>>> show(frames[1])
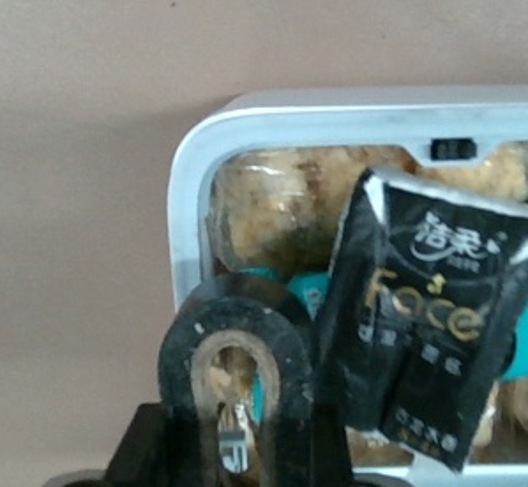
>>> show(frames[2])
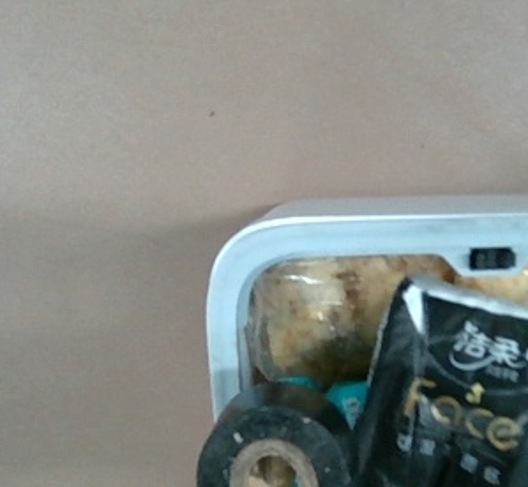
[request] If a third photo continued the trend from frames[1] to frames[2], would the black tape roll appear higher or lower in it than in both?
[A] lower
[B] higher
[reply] A
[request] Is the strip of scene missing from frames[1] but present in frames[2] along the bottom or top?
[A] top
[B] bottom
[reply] A
